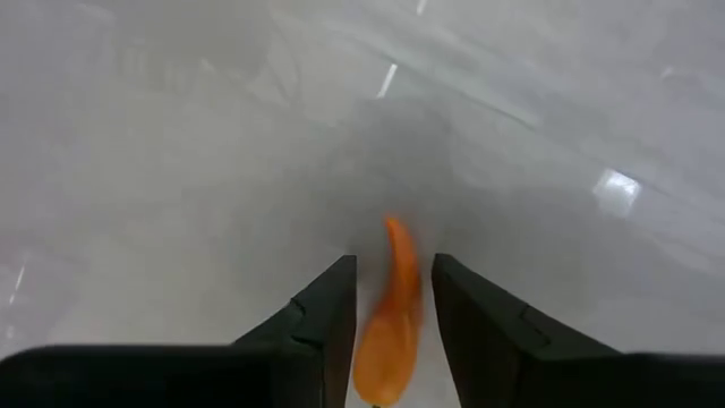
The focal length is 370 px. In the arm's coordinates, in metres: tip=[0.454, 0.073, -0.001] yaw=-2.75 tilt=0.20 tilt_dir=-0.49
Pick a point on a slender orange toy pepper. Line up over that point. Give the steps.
Slender orange toy pepper: at (386, 356)
Going straight down, the gripper lands at: (401, 269)
Offset right in the image ≈ -0.003 m
Offset up in the image ≈ -0.026 m
Image right, in the arm's axes = (cos(yaw), sin(yaw)) = (cos(-2.75), sin(-2.75)) = (-0.924, -0.382)
Image up, in the arm's axes = (-sin(yaw), cos(yaw)) = (0.382, -0.924)
Move = offset right × image right + offset up × image up = -0.003 × (-0.924, -0.382) + (-0.026) × (0.382, -0.924) = (-0.007, 0.025) m
Target = tip + move = (0.454, 0.073) + (-0.007, 0.025) = (0.447, 0.098) m
Distance to move = √((-0.007)² + 0.025²) = 0.026 m
Lined up to begin with (within 0.02 m)? 0.026 ≥ 0.02, so no
